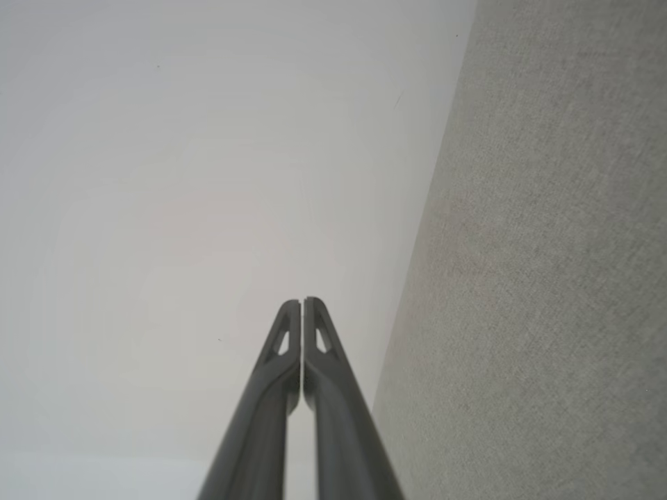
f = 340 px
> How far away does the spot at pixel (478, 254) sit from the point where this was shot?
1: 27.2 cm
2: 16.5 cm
1
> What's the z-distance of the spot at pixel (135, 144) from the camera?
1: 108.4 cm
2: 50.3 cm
2
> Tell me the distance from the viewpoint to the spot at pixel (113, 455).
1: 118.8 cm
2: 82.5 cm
2
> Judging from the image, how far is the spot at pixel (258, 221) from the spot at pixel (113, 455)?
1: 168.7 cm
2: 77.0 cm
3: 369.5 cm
2
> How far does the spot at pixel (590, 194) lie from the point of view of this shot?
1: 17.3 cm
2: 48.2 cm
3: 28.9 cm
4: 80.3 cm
1
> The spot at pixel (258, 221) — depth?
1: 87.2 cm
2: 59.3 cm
2
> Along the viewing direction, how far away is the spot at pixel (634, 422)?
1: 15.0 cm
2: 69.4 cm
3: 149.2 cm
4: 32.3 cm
1
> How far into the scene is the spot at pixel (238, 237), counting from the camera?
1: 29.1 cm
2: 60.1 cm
2
